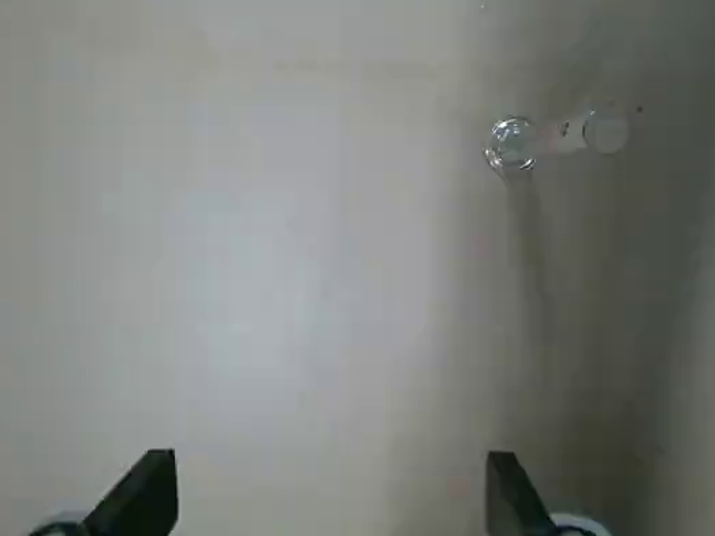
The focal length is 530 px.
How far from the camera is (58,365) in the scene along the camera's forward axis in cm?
63.1

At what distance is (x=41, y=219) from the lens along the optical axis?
599mm

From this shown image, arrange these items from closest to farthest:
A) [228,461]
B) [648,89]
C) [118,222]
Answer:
[648,89] → [118,222] → [228,461]

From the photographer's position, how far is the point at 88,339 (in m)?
0.623

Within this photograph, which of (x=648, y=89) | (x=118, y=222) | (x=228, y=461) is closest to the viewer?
(x=648, y=89)

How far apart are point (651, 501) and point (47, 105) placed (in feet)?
2.739

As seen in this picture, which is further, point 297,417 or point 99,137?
point 297,417

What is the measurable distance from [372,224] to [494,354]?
0.672 ft

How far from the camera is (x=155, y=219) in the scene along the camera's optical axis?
594 millimetres

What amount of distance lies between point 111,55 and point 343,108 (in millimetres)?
250

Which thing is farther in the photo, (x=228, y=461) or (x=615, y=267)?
(x=228, y=461)

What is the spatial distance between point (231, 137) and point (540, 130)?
0.327m

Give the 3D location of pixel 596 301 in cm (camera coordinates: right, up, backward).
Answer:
(26.9, -3.8, -59.1)

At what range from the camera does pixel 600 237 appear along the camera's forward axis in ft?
1.894

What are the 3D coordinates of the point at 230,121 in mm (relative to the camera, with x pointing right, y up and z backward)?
(-135, 156, -571)

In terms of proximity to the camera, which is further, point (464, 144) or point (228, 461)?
point (228, 461)

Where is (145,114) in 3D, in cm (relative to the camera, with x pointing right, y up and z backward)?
(-22.7, 16.4, -57.3)

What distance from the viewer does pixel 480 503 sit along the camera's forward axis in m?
0.642

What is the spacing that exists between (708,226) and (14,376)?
819 mm

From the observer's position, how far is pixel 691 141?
555 millimetres

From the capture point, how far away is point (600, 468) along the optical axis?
2.056 feet

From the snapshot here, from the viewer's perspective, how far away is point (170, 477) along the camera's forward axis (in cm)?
14.0

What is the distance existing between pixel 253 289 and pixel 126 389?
203 mm
